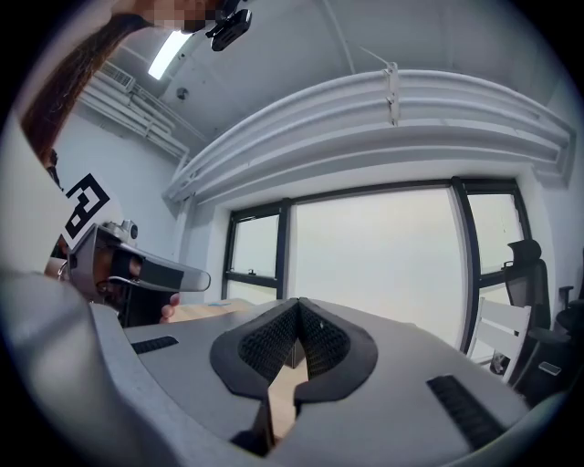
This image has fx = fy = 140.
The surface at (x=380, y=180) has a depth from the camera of 1.02 meters.
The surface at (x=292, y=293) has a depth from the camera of 1.27 meters.
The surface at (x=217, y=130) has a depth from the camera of 1.93 meters.
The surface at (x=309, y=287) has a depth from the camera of 1.21 meters.
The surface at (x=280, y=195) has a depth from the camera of 1.41 meters.
